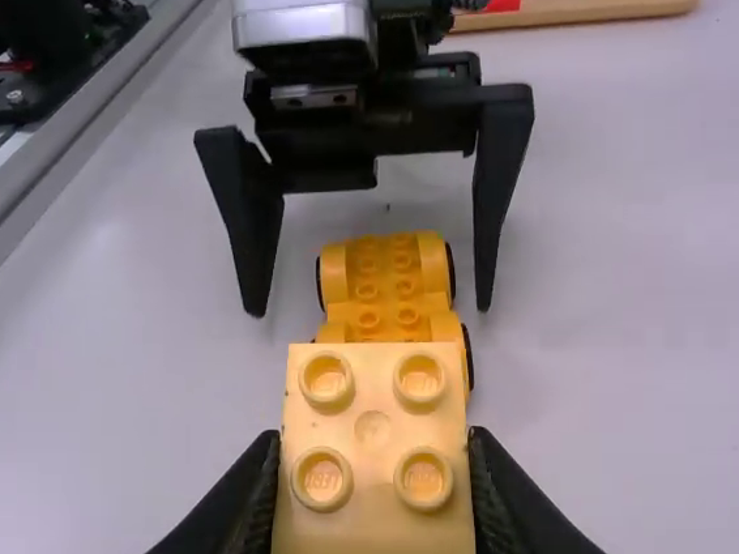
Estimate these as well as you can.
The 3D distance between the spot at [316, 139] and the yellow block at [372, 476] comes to 17 cm.
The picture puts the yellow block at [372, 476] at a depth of 8 cm.
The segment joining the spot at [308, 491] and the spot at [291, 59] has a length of 13 cm.
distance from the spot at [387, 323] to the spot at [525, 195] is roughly 13 cm
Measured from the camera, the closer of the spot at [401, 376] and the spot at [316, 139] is the spot at [401, 376].
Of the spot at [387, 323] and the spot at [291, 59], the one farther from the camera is the spot at [387, 323].
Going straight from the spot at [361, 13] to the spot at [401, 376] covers 11 cm.
